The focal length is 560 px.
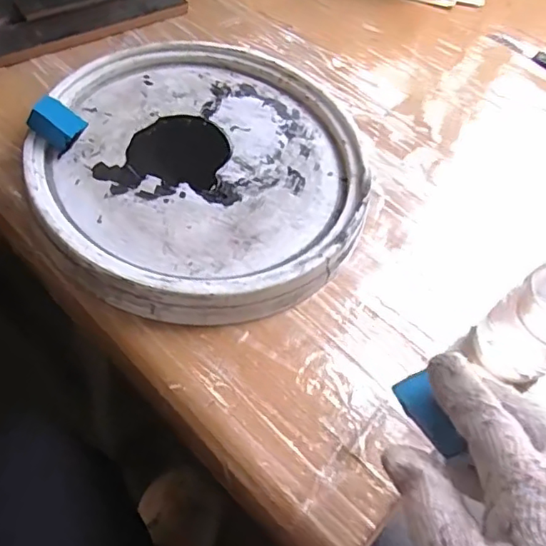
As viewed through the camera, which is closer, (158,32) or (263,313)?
(263,313)

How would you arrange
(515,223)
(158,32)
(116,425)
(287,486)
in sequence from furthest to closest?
(116,425) → (158,32) → (515,223) → (287,486)

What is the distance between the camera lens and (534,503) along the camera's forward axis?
0.813 ft

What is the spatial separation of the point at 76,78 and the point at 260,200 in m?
0.22

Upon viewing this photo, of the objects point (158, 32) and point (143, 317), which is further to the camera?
point (158, 32)

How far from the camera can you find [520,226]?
0.54 metres

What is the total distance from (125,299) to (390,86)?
398 mm

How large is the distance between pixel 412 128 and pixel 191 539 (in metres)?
0.61

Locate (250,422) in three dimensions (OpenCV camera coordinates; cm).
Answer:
(-1.8, 9.8, 39.6)

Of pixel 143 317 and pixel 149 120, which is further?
pixel 149 120

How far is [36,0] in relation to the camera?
577 mm

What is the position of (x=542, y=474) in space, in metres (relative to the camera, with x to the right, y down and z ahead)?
(0.101, 0.077, 0.257)

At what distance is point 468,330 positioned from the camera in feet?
1.55

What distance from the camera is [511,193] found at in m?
0.57

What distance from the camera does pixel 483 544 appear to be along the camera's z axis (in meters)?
0.25

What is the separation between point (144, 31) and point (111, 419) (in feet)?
1.78

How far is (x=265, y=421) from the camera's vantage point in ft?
1.31

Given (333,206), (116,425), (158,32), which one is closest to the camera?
(333,206)

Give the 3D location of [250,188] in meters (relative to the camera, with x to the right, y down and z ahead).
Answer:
(-0.021, -0.074, 0.481)

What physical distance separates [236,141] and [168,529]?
22.33 inches

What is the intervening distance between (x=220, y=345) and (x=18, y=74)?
36.4 centimetres

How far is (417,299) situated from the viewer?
19.06 inches

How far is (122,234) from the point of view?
0.43 metres
